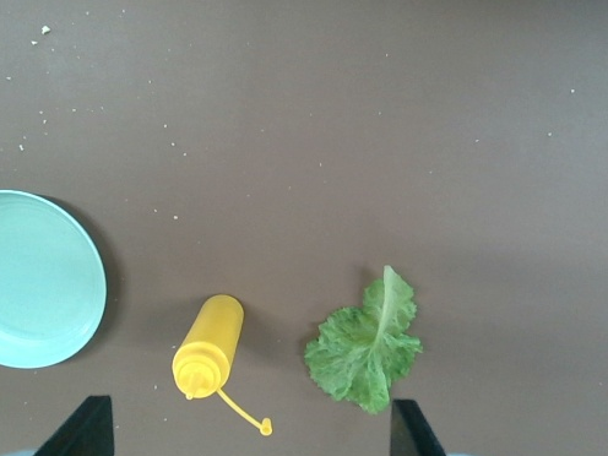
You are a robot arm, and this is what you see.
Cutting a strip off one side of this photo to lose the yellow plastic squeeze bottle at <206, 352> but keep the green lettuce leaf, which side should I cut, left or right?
Left.
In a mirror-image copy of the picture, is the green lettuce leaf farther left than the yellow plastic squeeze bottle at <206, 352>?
Yes.
